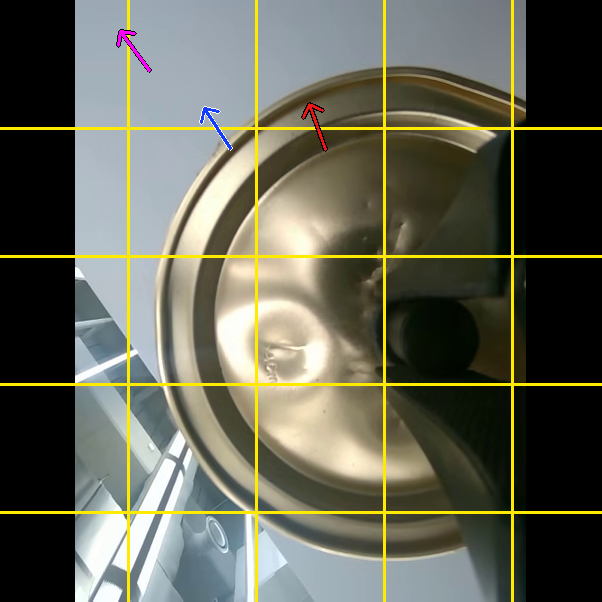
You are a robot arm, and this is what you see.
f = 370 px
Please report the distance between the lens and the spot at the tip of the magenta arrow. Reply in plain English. The camera is 31.0 cm from the spot at the tip of the magenta arrow.
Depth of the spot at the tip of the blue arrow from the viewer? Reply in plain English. The camera is 31.1 cm from the spot at the tip of the blue arrow.
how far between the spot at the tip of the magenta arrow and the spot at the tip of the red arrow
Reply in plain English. Best guess: 28.2 cm.
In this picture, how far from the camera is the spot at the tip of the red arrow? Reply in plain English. It's 13.4 cm away.
